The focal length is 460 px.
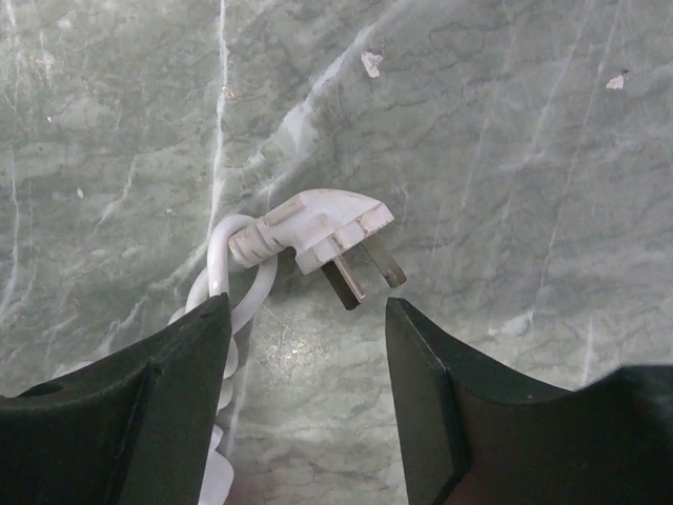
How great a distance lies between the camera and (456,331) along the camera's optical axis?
0.168 meters

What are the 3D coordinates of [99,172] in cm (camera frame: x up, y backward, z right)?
(2.9, -16.4, -8.7)

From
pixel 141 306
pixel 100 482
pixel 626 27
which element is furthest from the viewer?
pixel 141 306

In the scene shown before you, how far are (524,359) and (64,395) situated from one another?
15.0 centimetres

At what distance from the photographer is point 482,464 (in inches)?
2.34

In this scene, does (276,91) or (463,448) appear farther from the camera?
(276,91)

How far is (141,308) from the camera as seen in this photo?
0.176 m

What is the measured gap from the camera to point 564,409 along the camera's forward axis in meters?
0.043

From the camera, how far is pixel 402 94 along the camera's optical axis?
0.491ft

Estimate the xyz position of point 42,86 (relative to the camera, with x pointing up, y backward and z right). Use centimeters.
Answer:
(5.9, -15.8, -10.4)

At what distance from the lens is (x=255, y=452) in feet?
0.619

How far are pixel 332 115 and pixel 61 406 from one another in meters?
0.120

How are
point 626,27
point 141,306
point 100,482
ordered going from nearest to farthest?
point 100,482, point 626,27, point 141,306

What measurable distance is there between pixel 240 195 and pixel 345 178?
0.038 m

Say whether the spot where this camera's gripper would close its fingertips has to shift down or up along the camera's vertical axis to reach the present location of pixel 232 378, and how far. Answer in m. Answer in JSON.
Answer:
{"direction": "down", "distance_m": 0.032}

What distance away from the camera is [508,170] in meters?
0.153

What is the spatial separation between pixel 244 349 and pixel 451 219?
0.302 feet

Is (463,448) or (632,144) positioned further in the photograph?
(632,144)

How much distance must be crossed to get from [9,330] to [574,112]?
0.228m

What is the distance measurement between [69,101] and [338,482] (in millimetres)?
179

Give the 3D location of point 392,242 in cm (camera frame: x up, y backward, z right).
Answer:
(0.4, -16.2, 2.0)

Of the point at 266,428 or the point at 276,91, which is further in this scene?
the point at 266,428

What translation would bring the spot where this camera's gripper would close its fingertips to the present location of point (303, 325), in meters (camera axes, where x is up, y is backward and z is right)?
(-0.010, -0.023, -0.004)

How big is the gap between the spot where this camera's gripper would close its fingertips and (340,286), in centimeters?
1.2

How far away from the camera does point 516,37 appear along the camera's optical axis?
143mm

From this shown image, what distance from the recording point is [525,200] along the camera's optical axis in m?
0.155

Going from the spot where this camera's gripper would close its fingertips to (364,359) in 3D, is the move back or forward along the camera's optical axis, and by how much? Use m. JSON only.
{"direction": "forward", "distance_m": 0.025}
